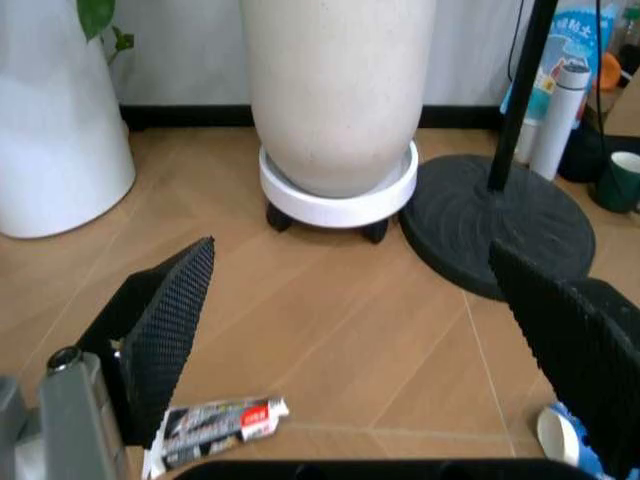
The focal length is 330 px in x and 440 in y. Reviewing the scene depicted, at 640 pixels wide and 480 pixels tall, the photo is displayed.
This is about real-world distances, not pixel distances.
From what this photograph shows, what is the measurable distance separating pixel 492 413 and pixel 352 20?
20.21 inches

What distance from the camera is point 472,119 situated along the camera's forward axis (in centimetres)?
110.9

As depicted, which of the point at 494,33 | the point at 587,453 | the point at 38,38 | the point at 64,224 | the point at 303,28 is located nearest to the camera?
the point at 587,453

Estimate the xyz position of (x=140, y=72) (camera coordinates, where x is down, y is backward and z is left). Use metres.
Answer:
(-0.445, -1.124, 0.611)

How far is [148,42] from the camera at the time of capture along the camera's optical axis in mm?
1081

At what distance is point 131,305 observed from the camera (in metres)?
0.083

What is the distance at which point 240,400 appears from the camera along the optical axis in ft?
1.673

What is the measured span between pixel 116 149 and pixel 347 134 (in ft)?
2.149

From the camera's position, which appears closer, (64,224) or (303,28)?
(303,28)

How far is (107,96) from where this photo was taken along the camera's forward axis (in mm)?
830

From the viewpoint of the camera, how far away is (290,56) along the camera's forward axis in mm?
557

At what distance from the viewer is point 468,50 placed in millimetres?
1024

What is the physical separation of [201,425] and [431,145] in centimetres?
91.0

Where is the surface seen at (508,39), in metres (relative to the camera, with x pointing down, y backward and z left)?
(-0.476, -1.001, -0.605)

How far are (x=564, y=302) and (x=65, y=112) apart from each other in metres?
0.924

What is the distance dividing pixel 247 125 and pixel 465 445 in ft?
3.310

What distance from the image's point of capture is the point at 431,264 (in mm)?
693

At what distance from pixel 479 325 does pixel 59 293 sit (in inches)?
33.87

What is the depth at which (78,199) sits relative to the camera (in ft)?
2.622

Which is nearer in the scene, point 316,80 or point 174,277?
point 174,277

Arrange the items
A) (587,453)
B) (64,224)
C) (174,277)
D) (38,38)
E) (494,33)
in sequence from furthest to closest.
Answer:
(494,33) → (64,224) → (38,38) → (587,453) → (174,277)

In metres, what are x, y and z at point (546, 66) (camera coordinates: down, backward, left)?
(-0.372, -0.902, -0.653)
